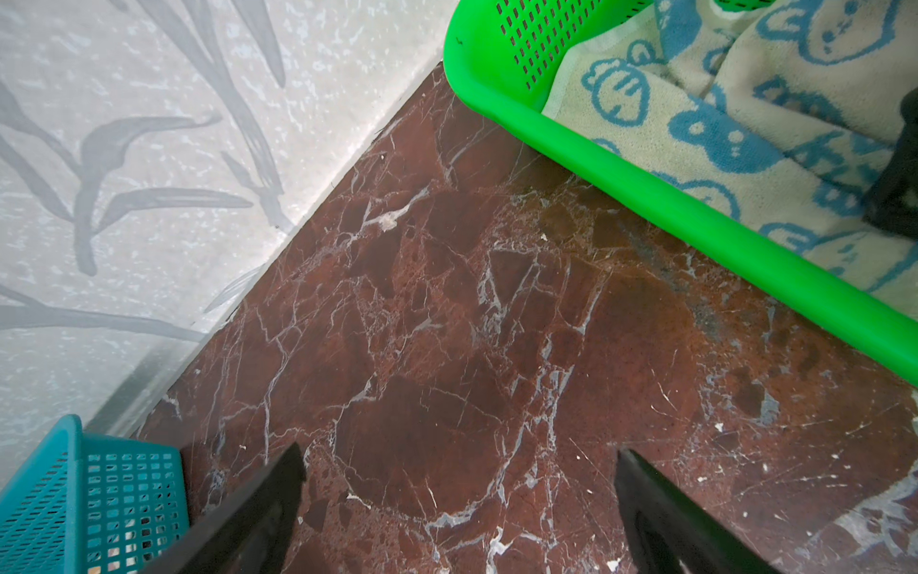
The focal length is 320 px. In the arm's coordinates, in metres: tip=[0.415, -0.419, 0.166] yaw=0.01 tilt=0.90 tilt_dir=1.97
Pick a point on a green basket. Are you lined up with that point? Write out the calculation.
Green basket: pixel (508, 38)
Going straight down, the gripper lands at: (549, 436)
Gap right in the image ≈ 0.011 m, ignoring height (the point only appears left of the landing spot because of the viewpoint)
Gap up in the image ≈ 0.266 m
Image right, in the arm's axes = (cos(yaw), sin(yaw)) = (cos(0.01), sin(0.01)) = (1.000, 0.010)
Image up, in the arm's axes = (-sin(yaw), cos(yaw)) = (-0.010, 1.000)
Move = gap right · image right + gap up · image up = 0.011 · (1.000, 0.010) + 0.266 · (-0.010, 1.000) = (0.008, 0.266) m
New position = tip + move = (0.415, -0.419) + (0.008, 0.266) = (0.423, -0.153) m
Distance to move = √(0.008² + 0.266²) = 0.266 m
Lined up (within 0.02 m)? 0.266 ≥ 0.02, so no
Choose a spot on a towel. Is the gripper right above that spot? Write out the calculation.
Towel: pixel (750, 104)
Going straight down, the gripper lands at: (549, 436)
Gap right in the image ≈ 0.145 m
Gap up in the image ≈ 0.178 m
Image right, in the arm's axes = (cos(yaw), sin(yaw)) = (cos(0.01), sin(0.01)) = (1.000, 0.010)
Image up, in the arm's axes = (-sin(yaw), cos(yaw)) = (-0.010, 1.000)
Move = gap right · image right + gap up · image up = 0.145 · (1.000, 0.010) + 0.178 · (-0.010, 1.000) = (0.143, 0.179) m
New position = tip + move = (0.415, -0.419) + (0.143, 0.179) = (0.558, -0.240) m
Distance to move = √(0.143² + 0.179²) = 0.229 m
Lined up (within 0.02 m)? 0.229 ≥ 0.02, so no
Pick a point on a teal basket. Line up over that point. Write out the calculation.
Teal basket: pixel (93, 507)
Going straight down, the gripper lands at: (549, 436)
Gap right in the image ≈ -0.390 m
Gap up in the image ≈ -0.057 m
Image right, in the arm's axes = (cos(yaw), sin(yaw)) = (cos(0.01), sin(0.01)) = (1.000, 0.010)
Image up, in the arm's axes = (-sin(yaw), cos(yaw)) = (-0.010, 1.000)
Move = gap right · image right + gap up · image up = -0.390 · (1.000, 0.010) + (-0.057) · (-0.010, 1.000) = (-0.389, -0.061) m
New position = tip + move = (0.415, -0.419) + (-0.389, -0.061) = (0.026, -0.480) m
Distance to move = √((-0.389)² + (-0.061)²) = 0.394 m
Lined up before moving (within 0.02 m)? 0.394 ≥ 0.02, so no
